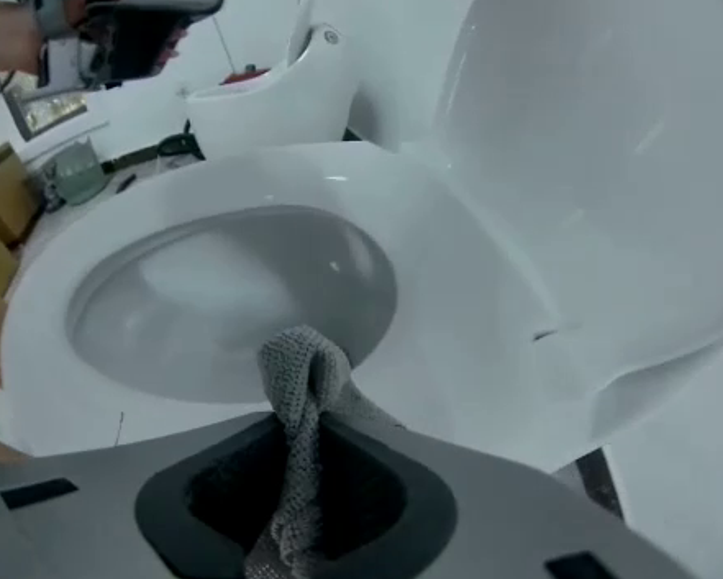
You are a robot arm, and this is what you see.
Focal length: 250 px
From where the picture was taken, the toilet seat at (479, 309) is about 20 cm away.
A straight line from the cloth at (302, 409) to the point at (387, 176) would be 26 cm long.
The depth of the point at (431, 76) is 70 cm.
